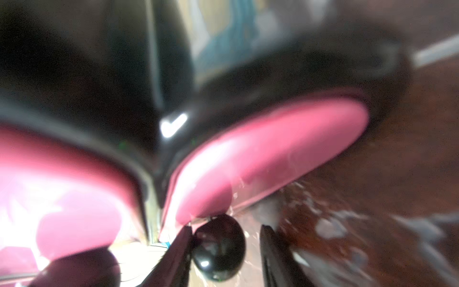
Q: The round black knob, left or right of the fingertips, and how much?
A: Left by 0.4 cm
